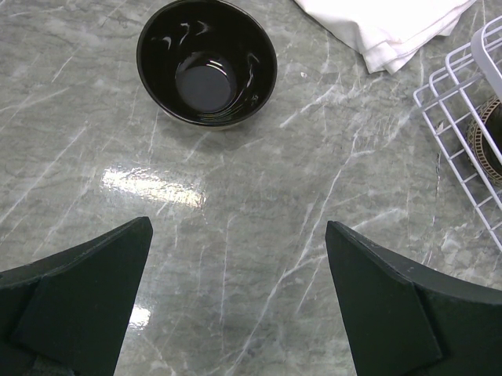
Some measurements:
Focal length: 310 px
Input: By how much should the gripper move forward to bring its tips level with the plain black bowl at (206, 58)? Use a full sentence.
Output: Ignoring sideways offset, the plain black bowl at (206, 58) is ahead of the fingertips along the approach axis by 203mm.
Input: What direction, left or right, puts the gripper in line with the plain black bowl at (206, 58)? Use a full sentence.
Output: The plain black bowl at (206, 58) lies to the gripper's left.
